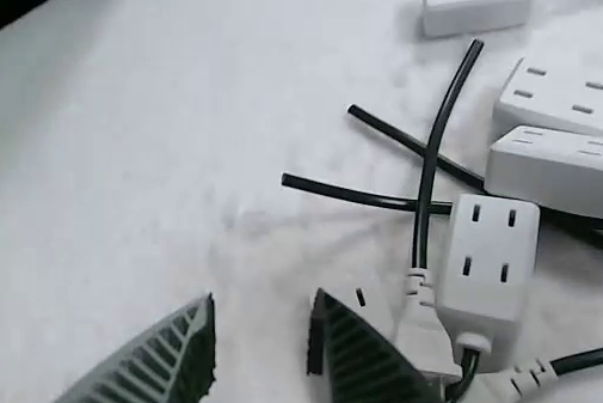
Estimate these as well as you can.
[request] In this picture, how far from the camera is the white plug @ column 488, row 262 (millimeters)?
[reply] Somewhere near 172 mm.
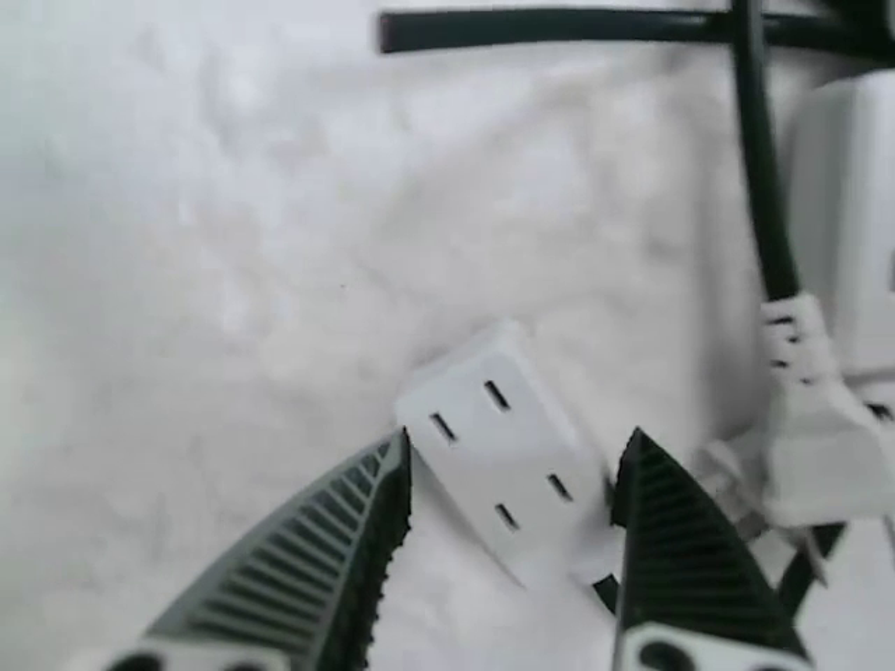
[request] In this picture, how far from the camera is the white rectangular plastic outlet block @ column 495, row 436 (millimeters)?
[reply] Somewhere near 126 mm.
